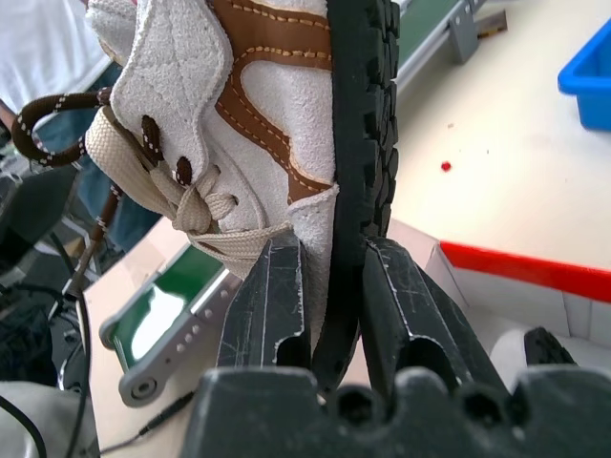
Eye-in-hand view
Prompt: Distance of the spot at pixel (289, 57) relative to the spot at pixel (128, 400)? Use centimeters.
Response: Somewhere around 34.1 cm.

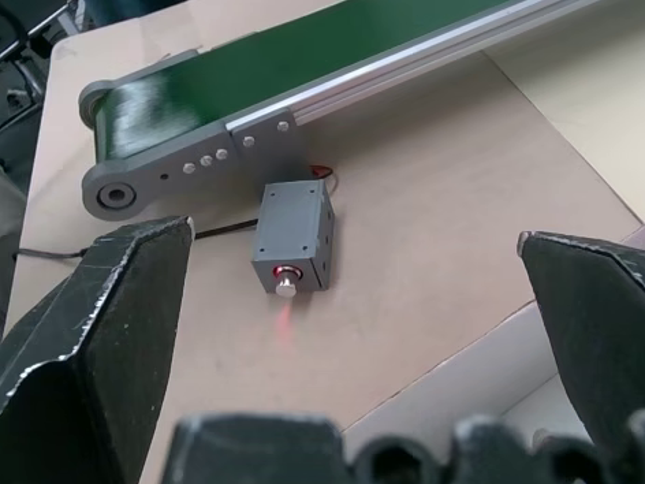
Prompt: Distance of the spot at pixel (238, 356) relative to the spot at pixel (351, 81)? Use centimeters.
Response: Somewhere around 17.3 cm.

